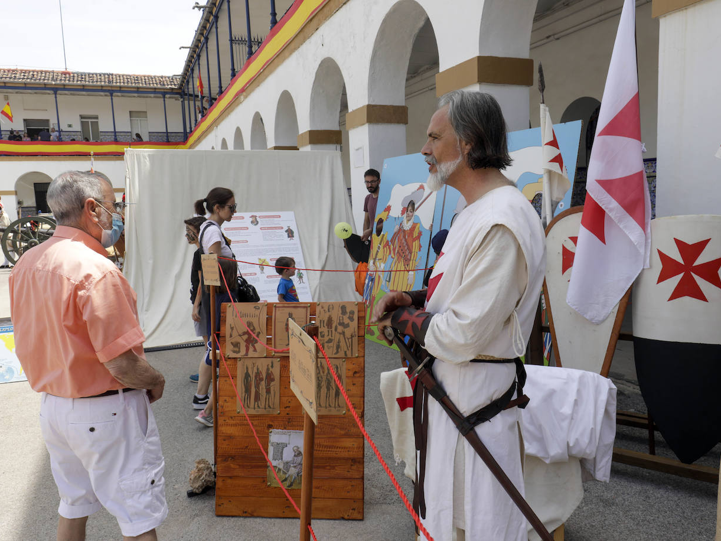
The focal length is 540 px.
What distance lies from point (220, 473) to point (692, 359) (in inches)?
88.4

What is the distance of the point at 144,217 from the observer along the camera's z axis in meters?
6.38

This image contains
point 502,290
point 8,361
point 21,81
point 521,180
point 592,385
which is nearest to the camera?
point 502,290

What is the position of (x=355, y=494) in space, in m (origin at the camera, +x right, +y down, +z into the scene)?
(-0.02, 1.06, 2.57)

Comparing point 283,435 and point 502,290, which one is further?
point 283,435

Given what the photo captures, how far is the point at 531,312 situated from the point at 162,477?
1.37 m

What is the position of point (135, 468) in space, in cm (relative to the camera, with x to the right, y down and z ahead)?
(-74, 65, 181)

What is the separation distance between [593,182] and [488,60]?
90.4 inches

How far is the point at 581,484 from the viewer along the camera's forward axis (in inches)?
86.7

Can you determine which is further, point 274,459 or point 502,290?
point 274,459

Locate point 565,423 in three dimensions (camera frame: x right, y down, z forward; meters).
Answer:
(0.83, 0.62, 2.18)

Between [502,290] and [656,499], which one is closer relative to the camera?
[502,290]

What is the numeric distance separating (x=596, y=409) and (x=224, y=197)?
2930 mm

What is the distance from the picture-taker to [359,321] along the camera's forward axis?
250 centimetres

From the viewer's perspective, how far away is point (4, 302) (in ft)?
28.8

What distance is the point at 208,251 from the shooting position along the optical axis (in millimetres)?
3922

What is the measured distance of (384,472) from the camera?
3036 millimetres

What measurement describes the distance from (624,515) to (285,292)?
323cm

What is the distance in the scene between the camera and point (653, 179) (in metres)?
4.73

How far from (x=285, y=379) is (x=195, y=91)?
82.0 feet

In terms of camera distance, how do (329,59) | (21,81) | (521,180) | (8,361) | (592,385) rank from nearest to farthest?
(592,385) < (521,180) < (8,361) < (329,59) < (21,81)

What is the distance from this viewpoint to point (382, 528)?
2.50 metres

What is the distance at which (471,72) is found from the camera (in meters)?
4.64
